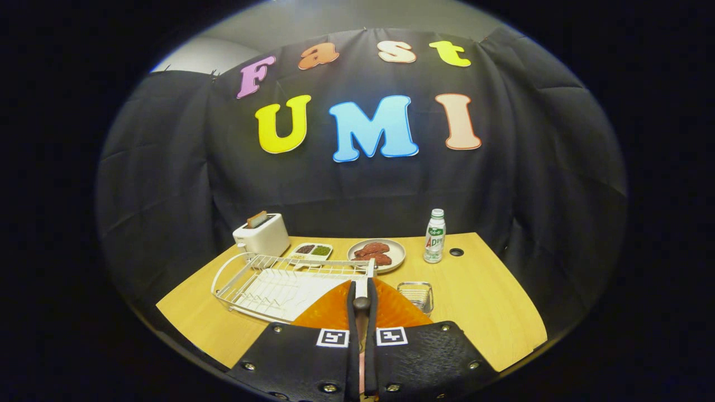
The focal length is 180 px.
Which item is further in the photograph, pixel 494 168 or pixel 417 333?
pixel 494 168

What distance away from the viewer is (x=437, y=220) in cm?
50.4

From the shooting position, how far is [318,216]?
2.717ft

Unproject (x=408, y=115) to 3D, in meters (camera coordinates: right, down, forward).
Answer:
(0.186, -0.432, 0.636)

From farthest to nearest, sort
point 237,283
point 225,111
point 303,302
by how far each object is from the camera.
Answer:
point 225,111 → point 237,283 → point 303,302

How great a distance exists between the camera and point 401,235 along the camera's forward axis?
791 millimetres

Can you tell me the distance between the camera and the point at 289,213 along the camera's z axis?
0.843 m

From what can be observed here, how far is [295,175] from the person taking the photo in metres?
0.782

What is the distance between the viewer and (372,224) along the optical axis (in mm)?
798

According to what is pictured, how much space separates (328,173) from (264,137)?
40.4cm

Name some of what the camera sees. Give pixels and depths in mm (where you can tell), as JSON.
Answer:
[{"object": "small clear basket", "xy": [416, 294]}, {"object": "white wire dish rack", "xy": [279, 282]}, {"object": "orange ridged plate", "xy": [391, 310]}, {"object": "wooden table", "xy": [491, 301], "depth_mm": 318}]

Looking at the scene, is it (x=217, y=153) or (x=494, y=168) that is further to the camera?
(x=217, y=153)

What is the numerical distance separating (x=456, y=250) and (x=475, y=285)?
0.735ft

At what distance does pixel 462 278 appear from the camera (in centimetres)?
44.1

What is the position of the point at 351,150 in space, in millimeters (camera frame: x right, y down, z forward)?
(-45, -273, 718)

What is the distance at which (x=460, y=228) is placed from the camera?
2.452 feet

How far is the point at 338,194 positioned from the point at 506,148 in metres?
0.824

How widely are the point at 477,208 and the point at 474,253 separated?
26.6 cm
